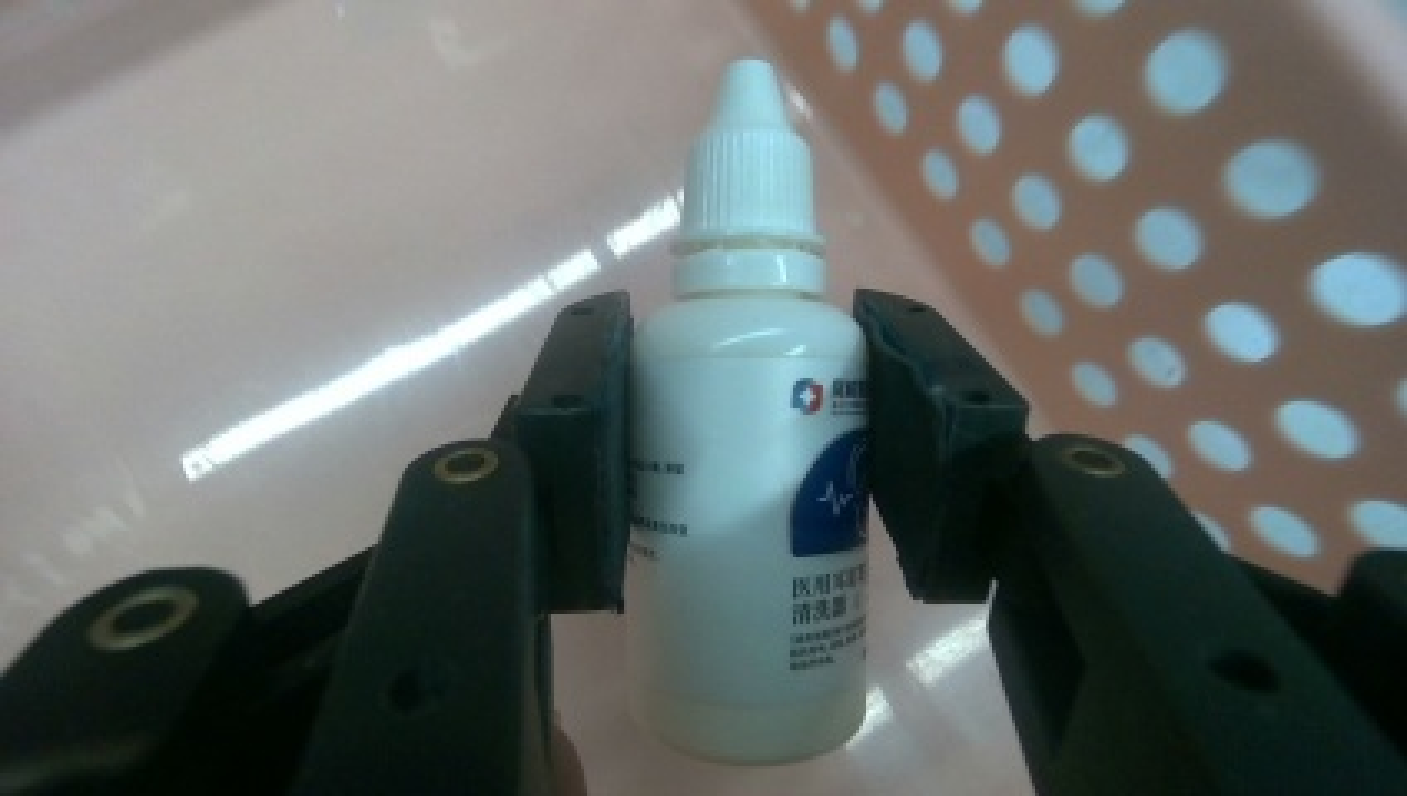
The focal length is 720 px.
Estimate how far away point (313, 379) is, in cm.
13.8
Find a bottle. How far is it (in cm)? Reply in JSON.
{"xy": [748, 492], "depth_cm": 7.5}
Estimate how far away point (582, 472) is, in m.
0.07
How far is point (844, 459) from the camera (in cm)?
8.0
